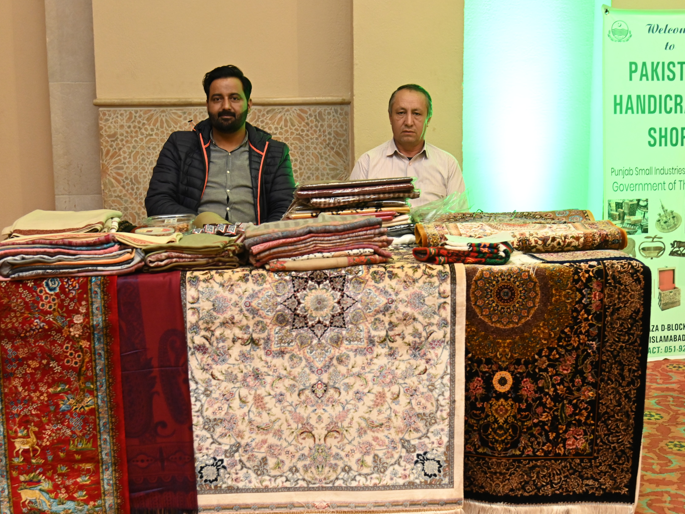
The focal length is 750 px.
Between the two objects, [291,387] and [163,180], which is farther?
[163,180]

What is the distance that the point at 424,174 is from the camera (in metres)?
4.16

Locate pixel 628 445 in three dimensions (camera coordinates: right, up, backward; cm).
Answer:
(89, -59, -236)

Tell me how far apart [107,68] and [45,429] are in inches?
131

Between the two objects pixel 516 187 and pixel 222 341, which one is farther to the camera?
pixel 516 187

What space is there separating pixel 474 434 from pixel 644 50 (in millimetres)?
2970

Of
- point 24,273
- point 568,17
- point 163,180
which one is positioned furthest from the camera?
point 568,17

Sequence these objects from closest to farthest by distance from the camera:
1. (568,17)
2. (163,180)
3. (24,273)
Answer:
(24,273) → (163,180) → (568,17)

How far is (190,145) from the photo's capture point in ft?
12.7

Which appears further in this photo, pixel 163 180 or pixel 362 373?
pixel 163 180

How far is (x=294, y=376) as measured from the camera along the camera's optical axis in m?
2.29

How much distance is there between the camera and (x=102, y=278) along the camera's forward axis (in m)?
2.25

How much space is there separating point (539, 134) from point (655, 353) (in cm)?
159

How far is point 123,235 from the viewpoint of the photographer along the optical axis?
2.36 metres

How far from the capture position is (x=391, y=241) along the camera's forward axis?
2441 millimetres

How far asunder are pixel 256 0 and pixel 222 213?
1.98 m

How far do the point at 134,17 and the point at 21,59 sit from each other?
1.12 m

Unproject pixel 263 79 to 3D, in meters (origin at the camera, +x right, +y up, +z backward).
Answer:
(-0.55, 1.23, -5.19)

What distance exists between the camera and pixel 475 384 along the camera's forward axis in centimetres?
235

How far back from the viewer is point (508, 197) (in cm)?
502

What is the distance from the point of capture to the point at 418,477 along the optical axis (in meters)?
2.32

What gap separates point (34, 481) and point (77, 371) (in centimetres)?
37

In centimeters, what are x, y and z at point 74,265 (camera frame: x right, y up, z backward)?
(-81, -3, -226)
